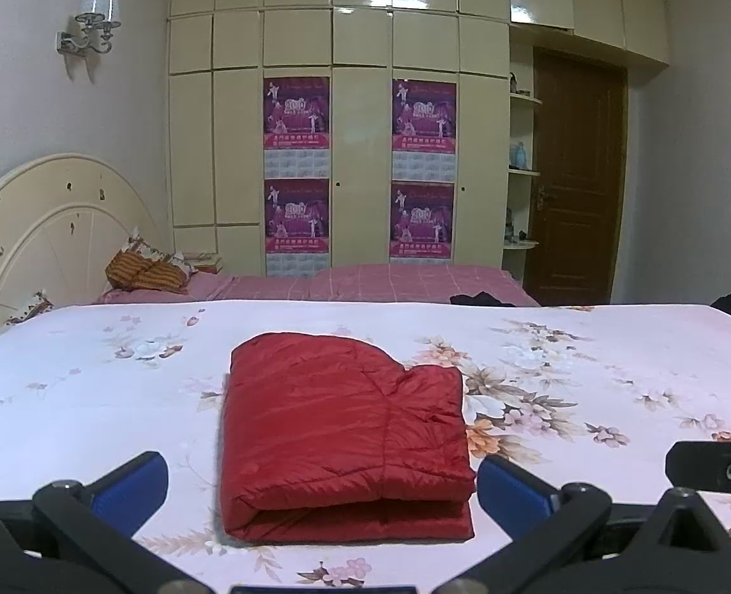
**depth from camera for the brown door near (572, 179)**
It's about 3.30 meters away.

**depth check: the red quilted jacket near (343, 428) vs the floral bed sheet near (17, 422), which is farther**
Looks like the floral bed sheet.

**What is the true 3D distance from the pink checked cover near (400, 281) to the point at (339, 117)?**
Roughly 1.12 meters.

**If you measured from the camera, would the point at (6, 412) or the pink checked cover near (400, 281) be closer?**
The nearer one is the point at (6, 412).

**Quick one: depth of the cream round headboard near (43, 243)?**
Its depth is about 1.35 meters.

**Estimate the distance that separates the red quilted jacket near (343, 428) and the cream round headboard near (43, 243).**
My estimate is 1.45 meters.

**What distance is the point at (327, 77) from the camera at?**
Estimated at 2.57 meters.

